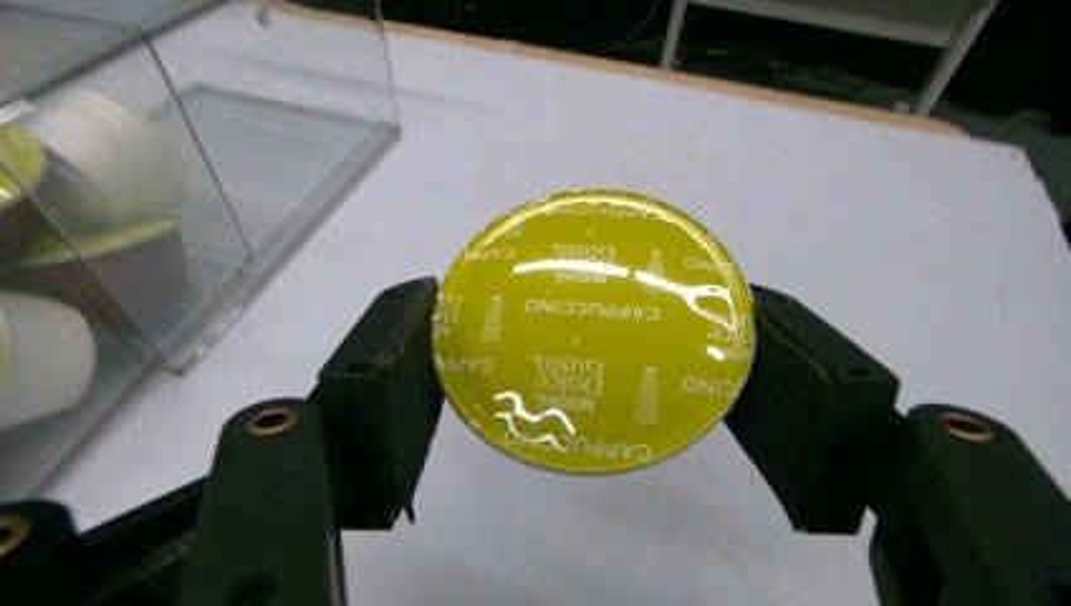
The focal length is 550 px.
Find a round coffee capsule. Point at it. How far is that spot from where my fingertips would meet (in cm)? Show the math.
Where the fingertips would meet: pixel (578, 334), depth ≈ 11.2 cm
Round coffee capsule: pixel (594, 332), depth ≈ 8.5 cm
Ahead = object depth - fingertip depth = 8.5 - 11.2 = -2.7 cm
Right of the fingertips ≈ 0.0 cm
Down from the fingertips ≈ -0.2 cm
Total distance = √(ahead² + right² + down²) = √((-2.7)² + 0.0² + (-0.2)²) = 2.7 cm
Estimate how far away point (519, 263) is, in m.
0.089
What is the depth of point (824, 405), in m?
0.071
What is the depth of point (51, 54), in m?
0.152
